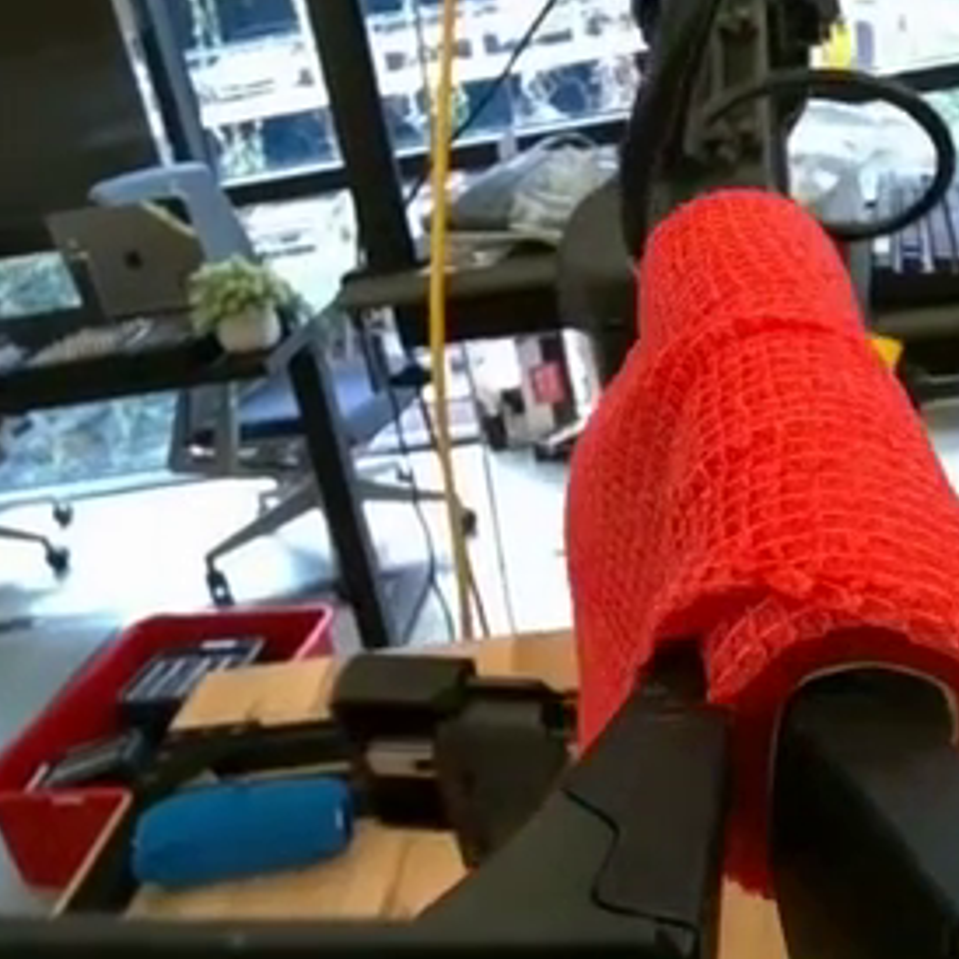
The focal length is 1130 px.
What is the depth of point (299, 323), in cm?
214.1
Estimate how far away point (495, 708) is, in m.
0.305
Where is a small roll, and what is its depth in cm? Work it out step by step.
Pixel: (229, 831)
Opposite edges: (234, 786), (250, 875)
Size in pixels = sqrt((250 - 234)^2 + (875 - 786)^2) = 90 px
True size ≈ 4.8 cm
Distance = focal length * true size / size in pixels = 1130 * 4.8 / 90 = 60.3 cm
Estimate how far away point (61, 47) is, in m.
3.268
